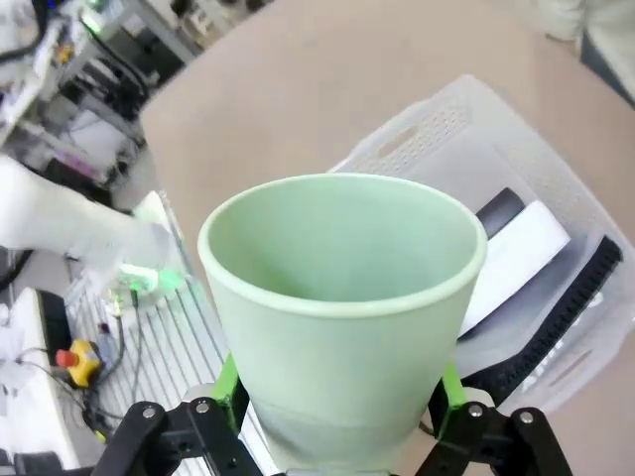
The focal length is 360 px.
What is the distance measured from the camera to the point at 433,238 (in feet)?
0.368

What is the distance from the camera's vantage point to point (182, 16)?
192.6 centimetres

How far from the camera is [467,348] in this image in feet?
0.851

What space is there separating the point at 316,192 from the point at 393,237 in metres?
0.032

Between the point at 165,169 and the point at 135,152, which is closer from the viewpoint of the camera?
the point at 165,169

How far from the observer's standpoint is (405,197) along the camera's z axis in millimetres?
117

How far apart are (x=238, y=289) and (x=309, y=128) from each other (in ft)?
1.391

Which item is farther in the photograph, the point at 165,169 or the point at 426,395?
the point at 165,169

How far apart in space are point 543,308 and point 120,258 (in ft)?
2.071

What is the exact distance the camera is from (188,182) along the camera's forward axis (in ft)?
1.695

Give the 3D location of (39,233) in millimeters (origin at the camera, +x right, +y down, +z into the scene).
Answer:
(-401, -19, 403)

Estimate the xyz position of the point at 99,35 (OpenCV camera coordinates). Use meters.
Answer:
(-1.130, -1.096, 1.370)

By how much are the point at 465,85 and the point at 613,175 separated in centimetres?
20.0

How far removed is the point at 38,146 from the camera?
68.93 inches

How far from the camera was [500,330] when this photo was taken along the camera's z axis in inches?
9.91

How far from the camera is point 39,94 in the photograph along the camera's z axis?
1570mm
